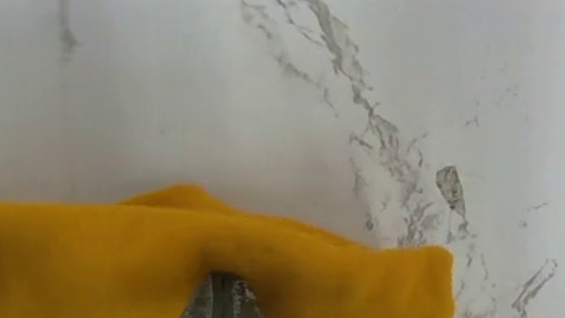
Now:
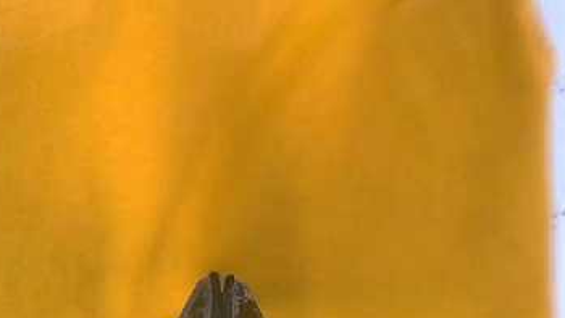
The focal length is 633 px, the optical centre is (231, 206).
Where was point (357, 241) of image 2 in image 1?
out of view
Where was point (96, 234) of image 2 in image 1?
out of view
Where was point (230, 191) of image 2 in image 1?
out of view
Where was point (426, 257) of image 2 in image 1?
out of view
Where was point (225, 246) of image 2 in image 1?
out of view
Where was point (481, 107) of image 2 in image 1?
out of view
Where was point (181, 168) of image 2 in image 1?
out of view
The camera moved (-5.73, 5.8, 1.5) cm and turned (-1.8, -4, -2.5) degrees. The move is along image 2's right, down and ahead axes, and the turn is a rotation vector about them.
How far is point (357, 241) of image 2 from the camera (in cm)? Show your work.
In image 1: out of view, so can't triangulate
Depth ≈ 16.2 cm
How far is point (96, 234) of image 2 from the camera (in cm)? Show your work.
In image 1: out of view, so can't triangulate
Depth ≈ 16.1 cm
